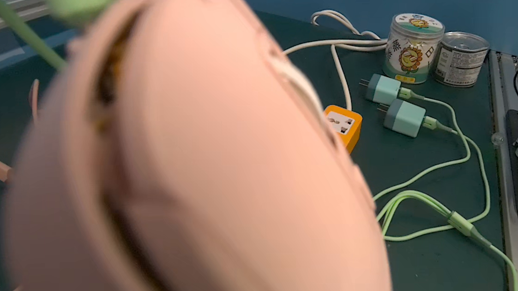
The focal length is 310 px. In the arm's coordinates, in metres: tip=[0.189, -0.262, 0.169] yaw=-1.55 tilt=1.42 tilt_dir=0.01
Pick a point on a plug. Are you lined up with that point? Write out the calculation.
Plug: pixel (386, 88)
Spot straight below the gripper: below the image
Gap right in the image ≈ 0.126 m
Gap up in the image ≈ 0.332 m
Image right, in the arm's axes = (cos(yaw), sin(yaw)) = (cos(-1.55), sin(-1.55)) = (0.021, -1.000)
Image up, in the arm's axes = (-sin(yaw), cos(yaw)) = (1.000, 0.021)
Move = gap right * image right + gap up * image up = 0.126 * (0.021, -1.000) + 0.332 * (1.000, 0.021) = (0.335, -0.119) m
Target = tip + move = (0.189, -0.262) + (0.335, -0.119) = (0.524, -0.381) m
Length of the move = sqrt(0.335^2 + (-0.119)^2) = 0.356 m
Lined up (within 0.02 m)? 0.356 >= 0.02, so no
